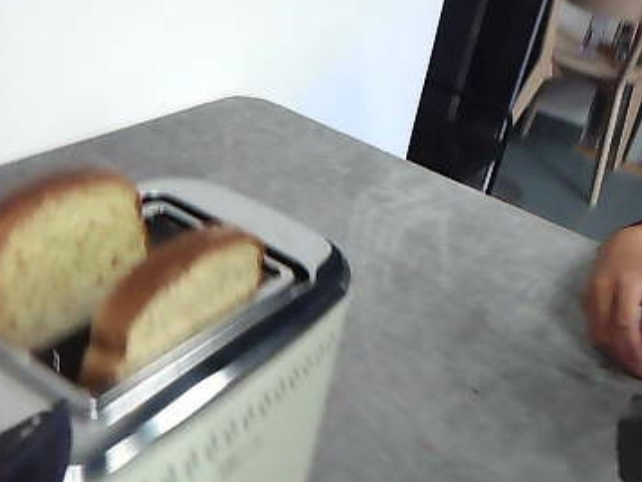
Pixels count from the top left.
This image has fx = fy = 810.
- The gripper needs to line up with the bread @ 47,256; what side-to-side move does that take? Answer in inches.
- 5.7 inches to the left
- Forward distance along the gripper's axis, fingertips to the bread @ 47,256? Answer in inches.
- 10.0 inches
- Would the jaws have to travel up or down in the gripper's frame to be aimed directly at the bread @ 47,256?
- down
